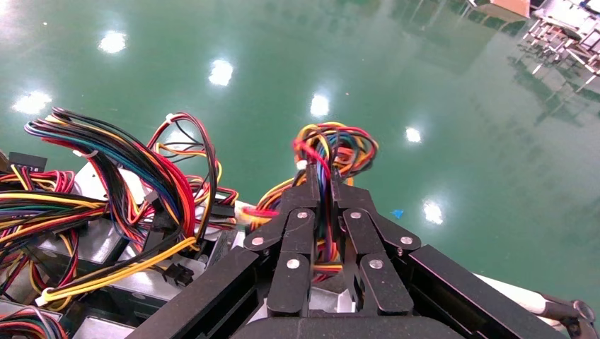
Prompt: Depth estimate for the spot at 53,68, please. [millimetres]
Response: 1596 mm.

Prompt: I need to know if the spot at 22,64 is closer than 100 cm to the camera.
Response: No.

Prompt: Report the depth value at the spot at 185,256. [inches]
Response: 9.4 in.

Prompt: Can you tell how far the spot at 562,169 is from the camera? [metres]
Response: 2.649 m.

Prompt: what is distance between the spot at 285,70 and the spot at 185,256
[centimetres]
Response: 223.6 cm.

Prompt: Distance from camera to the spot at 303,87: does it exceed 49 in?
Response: Yes.

